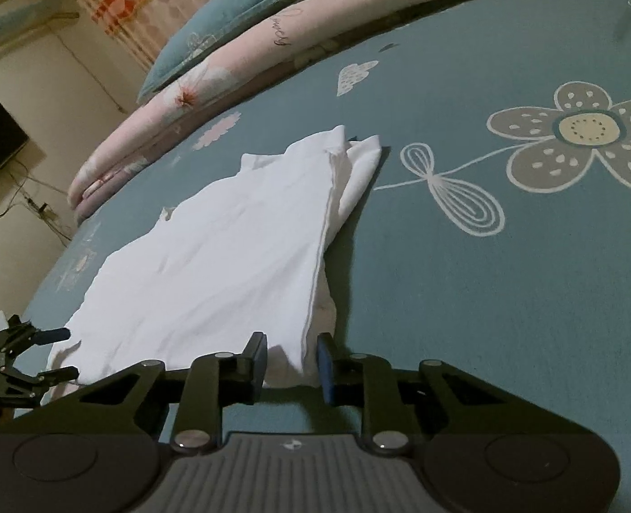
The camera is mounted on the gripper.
<question>Find the distance between point (123, 204) and the camera.</question>
<answer>82.4 centimetres.</answer>
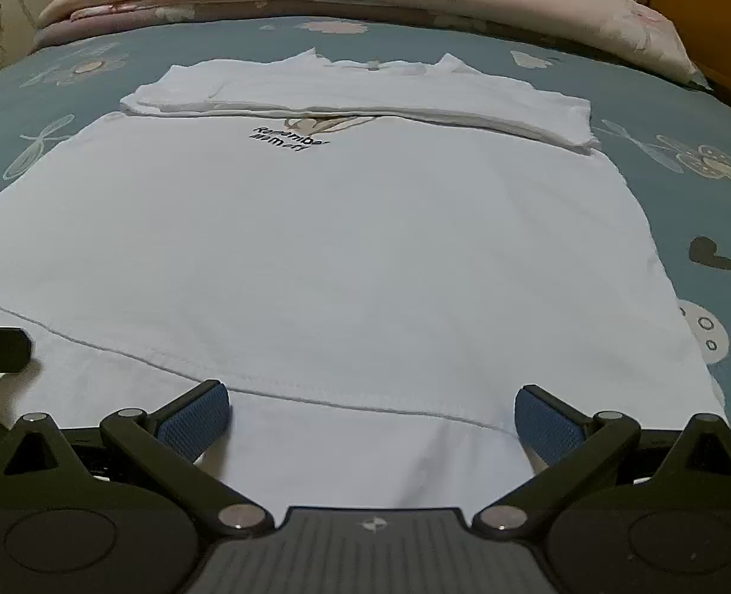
<question>Find the distance between point (597, 336) and the camera.</question>
<answer>17.1 centimetres.</answer>
